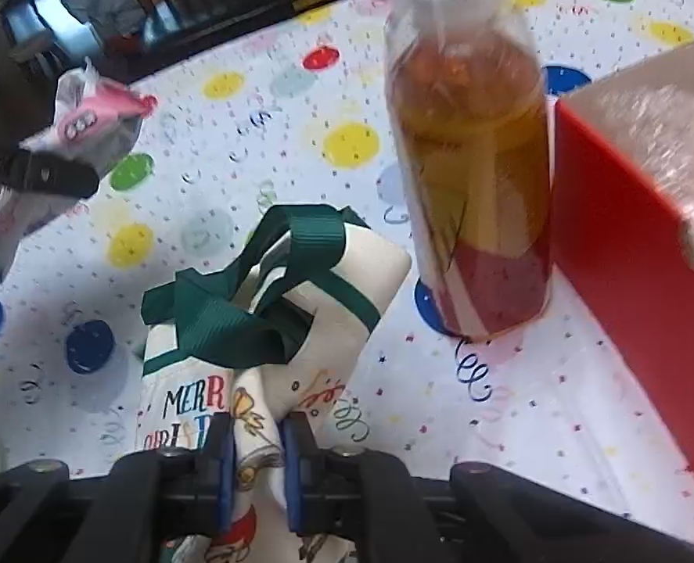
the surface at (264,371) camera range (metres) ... 0.139
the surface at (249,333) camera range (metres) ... 0.135
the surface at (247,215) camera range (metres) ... 0.400
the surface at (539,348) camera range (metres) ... 0.288
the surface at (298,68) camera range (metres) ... 0.509
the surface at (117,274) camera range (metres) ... 0.396
